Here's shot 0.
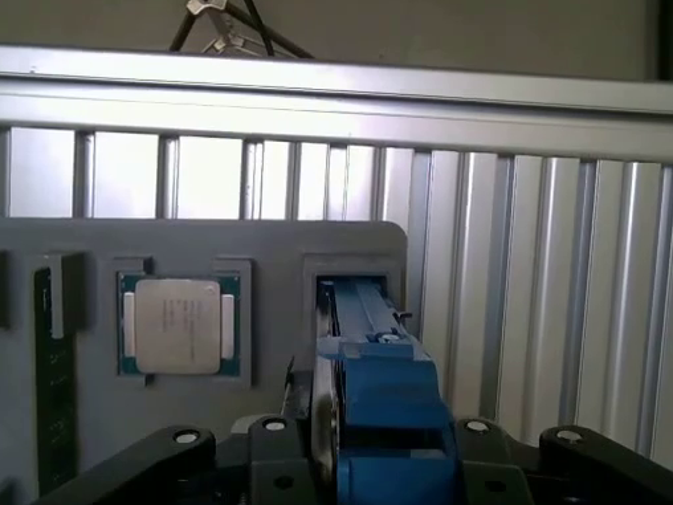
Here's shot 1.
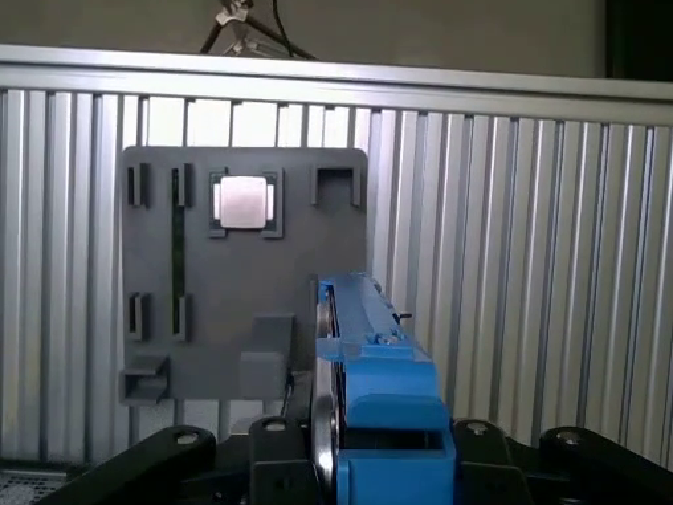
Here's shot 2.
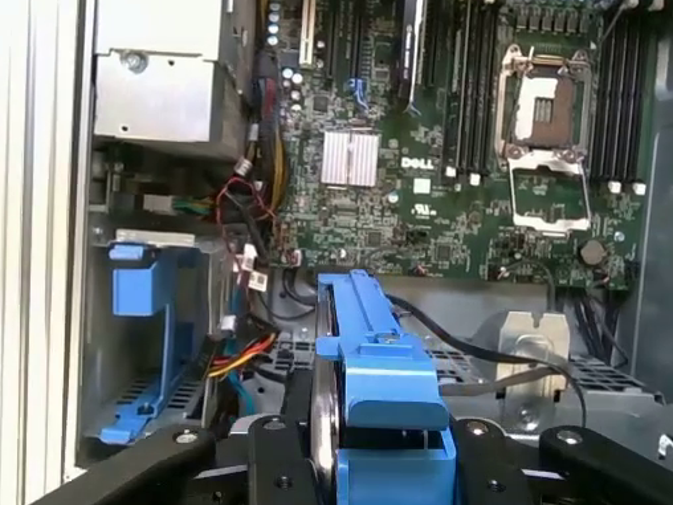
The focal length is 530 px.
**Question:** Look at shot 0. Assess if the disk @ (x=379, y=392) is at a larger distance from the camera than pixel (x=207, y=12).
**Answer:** No.

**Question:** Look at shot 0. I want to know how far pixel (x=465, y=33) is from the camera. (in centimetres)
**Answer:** I'd say 105.5 cm.

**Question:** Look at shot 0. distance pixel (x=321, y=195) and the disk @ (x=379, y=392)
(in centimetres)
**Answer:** Straight line: 14.5 cm.

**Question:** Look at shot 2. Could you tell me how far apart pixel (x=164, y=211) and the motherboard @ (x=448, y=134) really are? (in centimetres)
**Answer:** Best guess: 23.5 cm.

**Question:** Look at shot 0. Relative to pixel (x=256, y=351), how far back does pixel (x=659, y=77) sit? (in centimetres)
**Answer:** 82.2 cm farther.

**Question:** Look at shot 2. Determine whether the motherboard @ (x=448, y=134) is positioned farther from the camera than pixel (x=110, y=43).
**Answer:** Yes.

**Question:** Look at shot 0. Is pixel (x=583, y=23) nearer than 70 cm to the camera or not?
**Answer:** No.

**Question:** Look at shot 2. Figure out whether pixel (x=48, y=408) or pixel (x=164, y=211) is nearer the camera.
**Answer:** pixel (x=164, y=211)

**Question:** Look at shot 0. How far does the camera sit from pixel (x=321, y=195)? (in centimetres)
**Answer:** Its depth is about 24.7 cm.

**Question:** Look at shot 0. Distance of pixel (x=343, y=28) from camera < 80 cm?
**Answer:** No.

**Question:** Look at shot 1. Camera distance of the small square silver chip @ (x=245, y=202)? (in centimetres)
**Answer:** It's 42.3 cm away.

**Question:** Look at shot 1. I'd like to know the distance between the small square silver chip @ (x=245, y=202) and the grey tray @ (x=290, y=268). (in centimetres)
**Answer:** Estimated: 6.8 cm.

